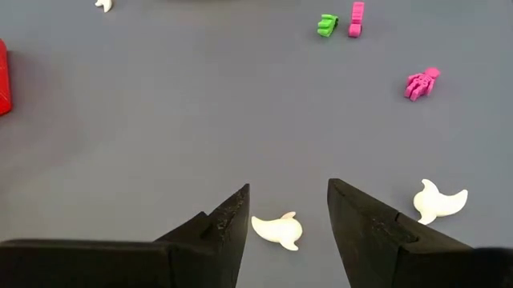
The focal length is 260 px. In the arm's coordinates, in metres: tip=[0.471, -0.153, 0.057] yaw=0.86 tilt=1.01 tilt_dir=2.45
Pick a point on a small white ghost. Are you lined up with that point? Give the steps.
Small white ghost: at (279, 229)
Going straight down, the gripper lands at: (279, 232)
Error right in the image ~ 0.001 m
Error up in the image ~ 0.002 m
Image right, in the arm's axes = (cos(yaw), sin(yaw)) = (cos(0.86), sin(0.86)) = (0.652, 0.758)
Image up, in the arm's axes = (-sin(yaw), cos(yaw)) = (-0.758, 0.652)
Move = error right * image right + error up * image up = 0.001 * (0.652, 0.758) + 0.002 * (-0.758, 0.652) = (-0.001, 0.002) m
Goal = tip + move = (0.471, -0.153) + (-0.001, 0.002) = (0.470, -0.151) m
Distance to move = sqrt((-0.001)**2 + 0.002**2) = 0.002 m
Lined up (within 0.02 m)? 0.002 < 0.02, so yes
